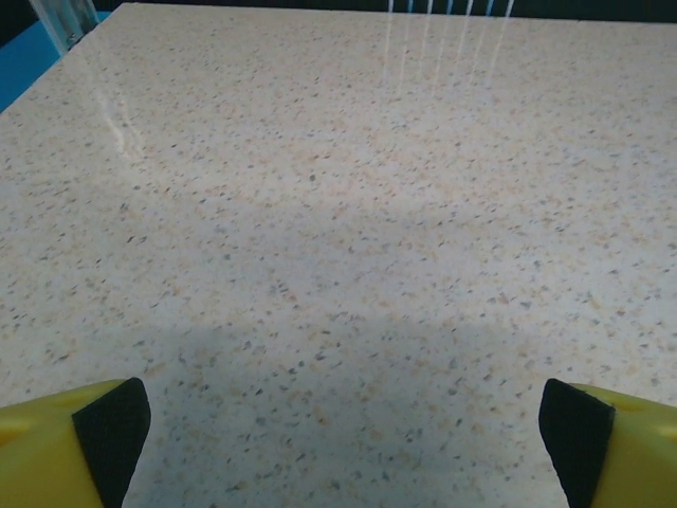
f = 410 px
Input: What's the camera depth reading for pixel [51, 49] (centimetres)? Answer in a sentence.
Output: The camera is separated from pixel [51, 49] by 37.3 cm.
Input: Pixel [435, 74] is how far from pixel [51, 49] (centimetres)? Answer in a sentence.
Output: The segment joining pixel [51, 49] and pixel [435, 74] has a length of 34.6 cm.
Input: Please report the distance between the lens and pixel [435, 74]. Answer in centimetres. Answer in a sentence.
Output: As far as I can tell, pixel [435, 74] is 31.5 cm from the camera.
Input: Give me the depth of pixel [298, 125]. Answer in centimetres. Answer in a sentence.
Output: Pixel [298, 125] sits 27.1 cm from the camera.
Input: What's the range from the camera to pixel [447, 126] (centimetres)? Answer in a sentence.
Output: Pixel [447, 126] appears at a camera distance of 27.1 cm.
Input: Quick one: depth of pixel [547, 245] (centimetres)? Answer in a sentence.
Output: The photo places pixel [547, 245] at a depth of 20.5 cm.
